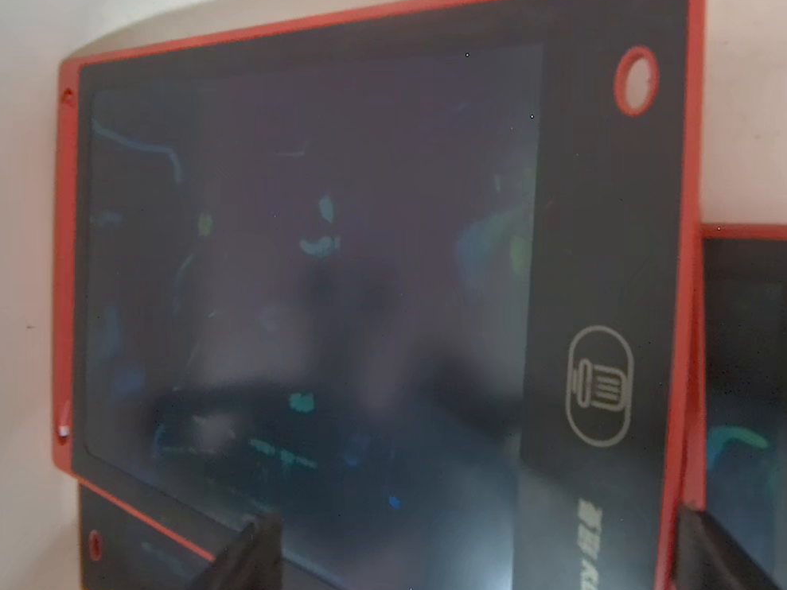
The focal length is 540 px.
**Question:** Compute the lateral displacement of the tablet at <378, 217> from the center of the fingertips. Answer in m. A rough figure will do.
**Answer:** 0.02 to the left

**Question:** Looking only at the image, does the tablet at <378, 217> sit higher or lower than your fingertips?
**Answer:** higher

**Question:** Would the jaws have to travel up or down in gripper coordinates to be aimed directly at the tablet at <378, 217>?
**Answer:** up

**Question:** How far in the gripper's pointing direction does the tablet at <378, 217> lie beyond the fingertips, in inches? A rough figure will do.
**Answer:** 2

